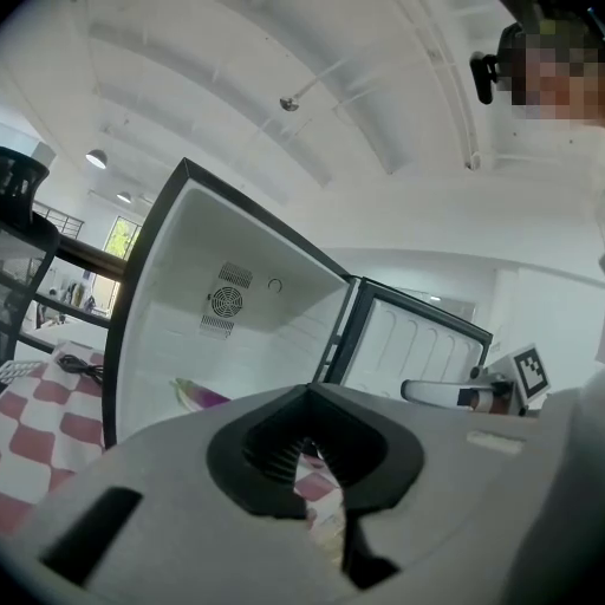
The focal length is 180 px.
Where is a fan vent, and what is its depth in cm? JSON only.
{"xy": [227, 303], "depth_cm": 46.7}
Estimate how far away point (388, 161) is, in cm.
219.9
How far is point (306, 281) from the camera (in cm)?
51.1
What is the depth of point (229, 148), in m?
2.674
